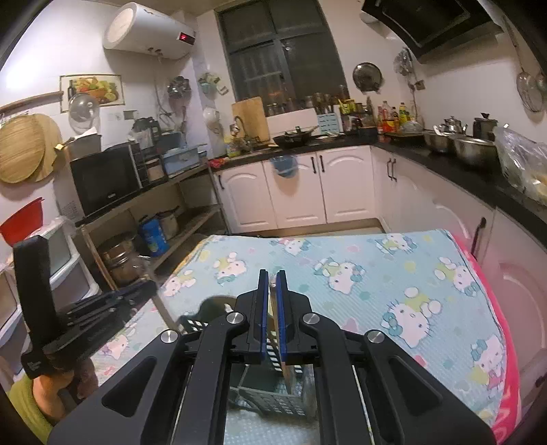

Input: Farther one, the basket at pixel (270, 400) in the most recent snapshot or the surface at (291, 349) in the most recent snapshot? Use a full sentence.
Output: Given the basket at pixel (270, 400) in the most recent snapshot and the surface at (291, 349) in the most recent snapshot, the farther one from the lens is the basket at pixel (270, 400) in the most recent snapshot.
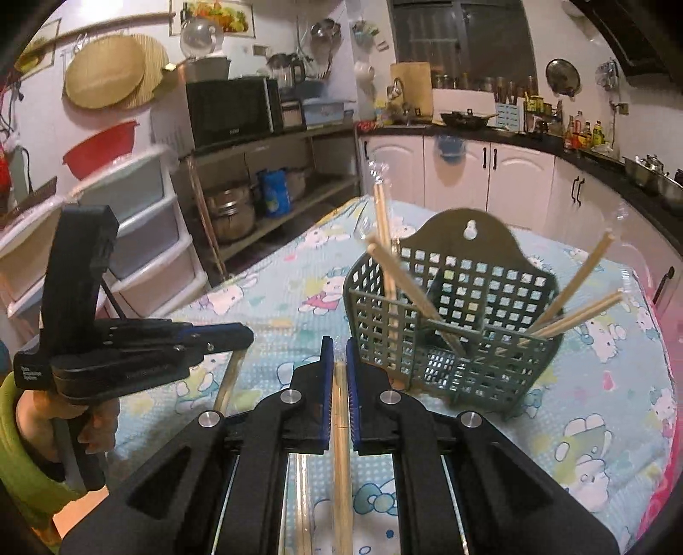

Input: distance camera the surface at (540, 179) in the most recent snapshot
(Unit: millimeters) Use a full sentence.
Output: The distance between the camera and the surface at (540, 179) in the most recent snapshot comes out to 1081 mm.
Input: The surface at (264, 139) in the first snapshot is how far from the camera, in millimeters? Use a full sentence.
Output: The z-distance from the camera to the surface at (264, 139) in the first snapshot is 1929 mm.
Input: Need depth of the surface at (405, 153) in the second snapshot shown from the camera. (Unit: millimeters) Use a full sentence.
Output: The camera is separated from the surface at (405, 153) in the second snapshot shown by 1432 mm.
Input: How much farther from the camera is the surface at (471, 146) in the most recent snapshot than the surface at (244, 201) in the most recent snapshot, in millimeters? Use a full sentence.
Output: The surface at (471, 146) in the most recent snapshot is more remote from the camera than the surface at (244, 201) in the most recent snapshot by 306 mm.
